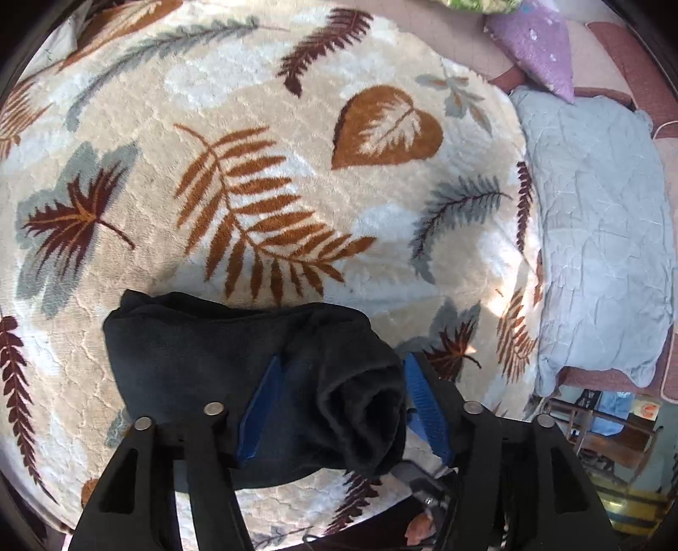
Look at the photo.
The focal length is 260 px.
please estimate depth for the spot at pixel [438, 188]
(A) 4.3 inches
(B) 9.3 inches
B
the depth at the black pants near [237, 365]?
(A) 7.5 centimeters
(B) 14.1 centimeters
B
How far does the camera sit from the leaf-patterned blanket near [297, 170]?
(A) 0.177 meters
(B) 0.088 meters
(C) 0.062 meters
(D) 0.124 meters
A
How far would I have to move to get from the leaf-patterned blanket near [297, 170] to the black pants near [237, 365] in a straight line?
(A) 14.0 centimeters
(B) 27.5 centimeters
A
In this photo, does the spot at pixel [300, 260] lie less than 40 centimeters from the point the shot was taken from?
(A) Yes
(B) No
A
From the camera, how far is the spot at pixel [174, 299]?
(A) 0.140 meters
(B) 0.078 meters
A
